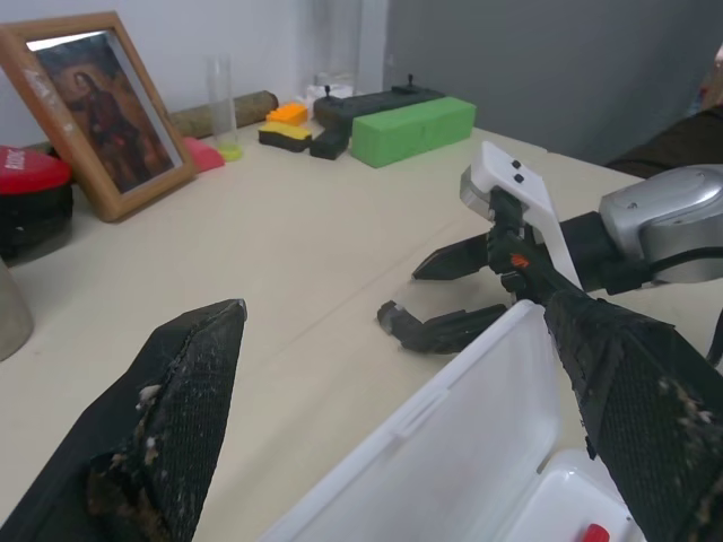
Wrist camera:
Identify whichever of point (165, 411) and point (343, 122) lies farther from the camera.
point (343, 122)

camera to point (279, 151) distance pls
63.8 centimeters

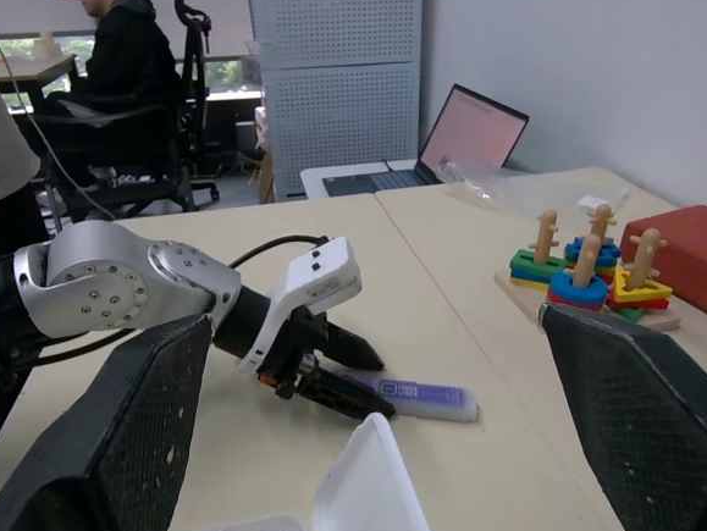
Identify whichever of point (386, 180) and point (646, 421) lies farther from the camera.
point (386, 180)

camera to point (37, 343) distance pls
29.2 centimeters

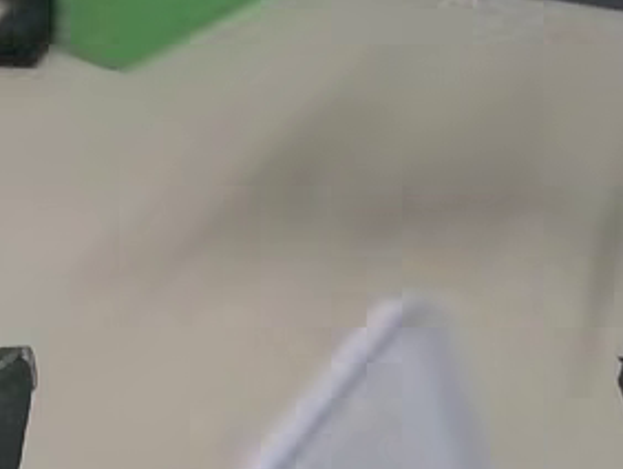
Identify whichever of point (599, 313) and point (283, 454) lies farther from the camera.
point (599, 313)

camera to point (107, 306) distance pls
38.6 centimeters

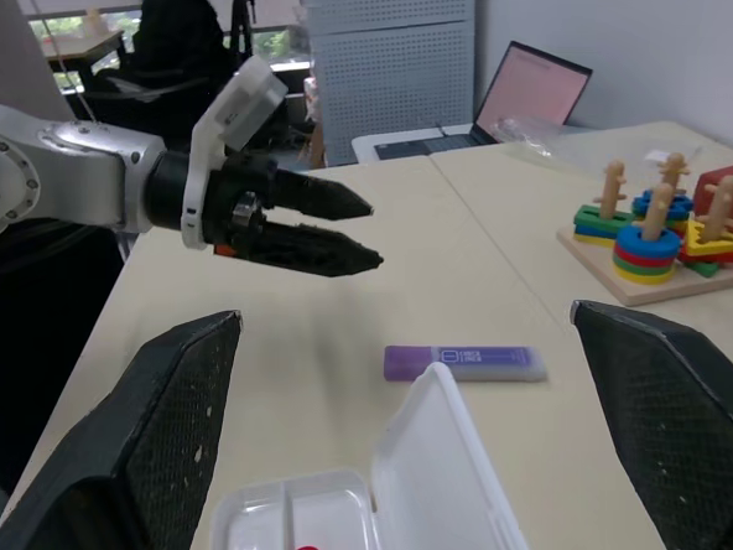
Identify whichever of point (483, 356) and point (724, 444) lies farther from the camera.
point (483, 356)

camera to point (290, 481) distance pls
29.6 centimeters

